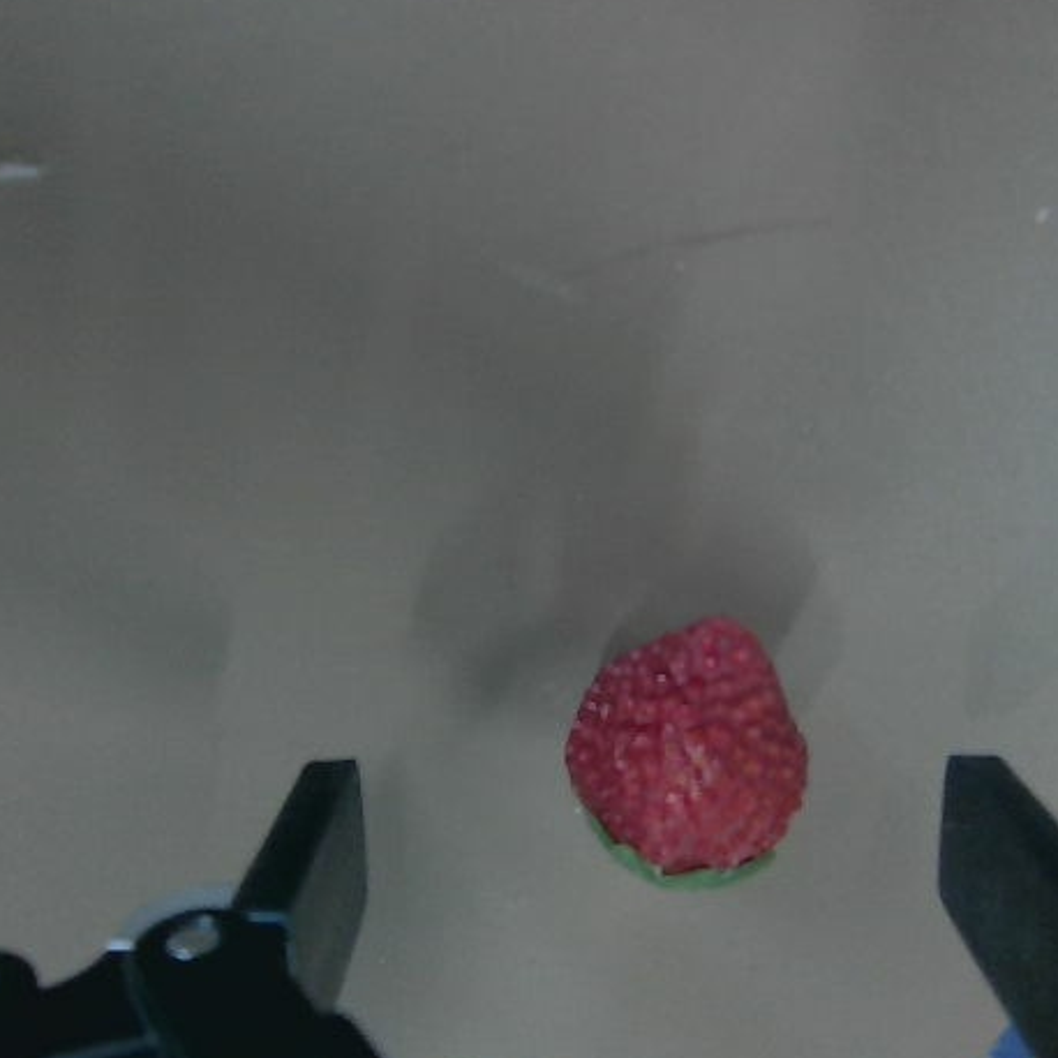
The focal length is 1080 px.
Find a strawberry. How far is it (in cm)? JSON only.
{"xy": [684, 751], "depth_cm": 13.9}
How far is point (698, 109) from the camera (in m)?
0.120
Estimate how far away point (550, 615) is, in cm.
15.6
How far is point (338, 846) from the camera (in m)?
0.129
